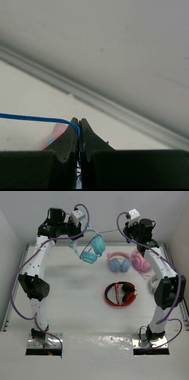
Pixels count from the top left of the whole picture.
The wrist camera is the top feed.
closest to cam between the point at (183, 86) and the point at (20, 80)? Format: JSON
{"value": "point at (183, 86)"}
Say the depth of the point at (102, 119). [millimeters] Format: JSON
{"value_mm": 487}
What's the depth to the point at (58, 132) in millimeters? Format: JSON
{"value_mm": 420}
Next: the point at (12, 77) or the point at (47, 20), which is closer to the camera? Format: JSON
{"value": "point at (47, 20)"}
What's the z-distance of the point at (70, 102) from the camera in millimeters? Format: JSON
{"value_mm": 491}
